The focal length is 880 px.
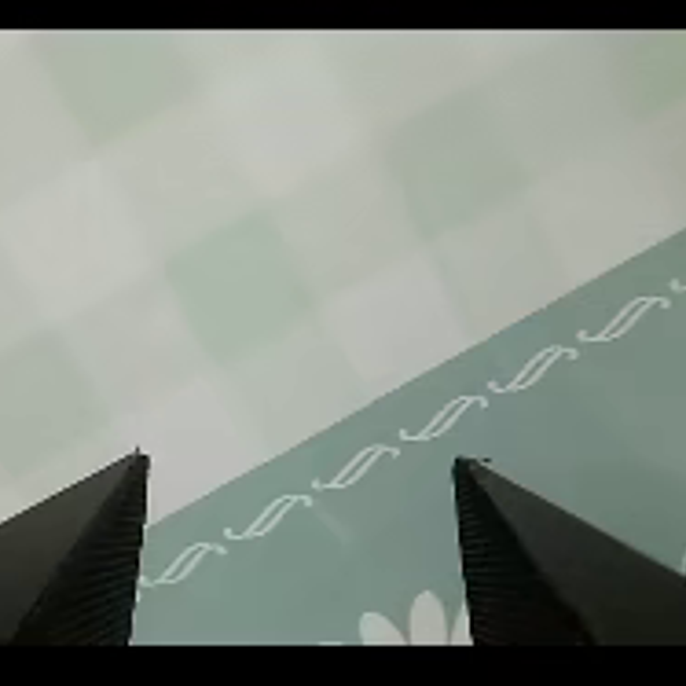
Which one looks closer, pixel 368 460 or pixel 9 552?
pixel 9 552

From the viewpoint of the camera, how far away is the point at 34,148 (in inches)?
10.70

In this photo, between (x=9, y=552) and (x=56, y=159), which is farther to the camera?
(x=56, y=159)

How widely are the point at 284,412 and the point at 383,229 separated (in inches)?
2.79

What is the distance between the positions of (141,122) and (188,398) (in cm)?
9.1

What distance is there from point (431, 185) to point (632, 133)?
2.70 inches

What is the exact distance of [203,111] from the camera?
275 millimetres

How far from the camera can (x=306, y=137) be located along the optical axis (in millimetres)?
280

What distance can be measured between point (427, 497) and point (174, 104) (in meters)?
0.160

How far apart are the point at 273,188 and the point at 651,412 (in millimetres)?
157

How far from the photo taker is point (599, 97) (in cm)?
28.8

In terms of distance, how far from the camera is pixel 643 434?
1.056ft

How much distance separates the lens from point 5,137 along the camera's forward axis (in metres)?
0.270

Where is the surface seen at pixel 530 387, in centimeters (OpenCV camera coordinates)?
(6.6, 1.5, 31.1)

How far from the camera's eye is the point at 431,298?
29.9 cm

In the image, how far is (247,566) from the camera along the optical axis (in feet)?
1.034

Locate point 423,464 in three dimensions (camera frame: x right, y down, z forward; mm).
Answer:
(29, 43, 314)

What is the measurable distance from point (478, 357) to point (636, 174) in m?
0.080

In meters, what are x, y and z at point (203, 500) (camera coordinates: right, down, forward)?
(-0.049, 0.055, 0.307)

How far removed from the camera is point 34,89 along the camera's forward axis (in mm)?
268
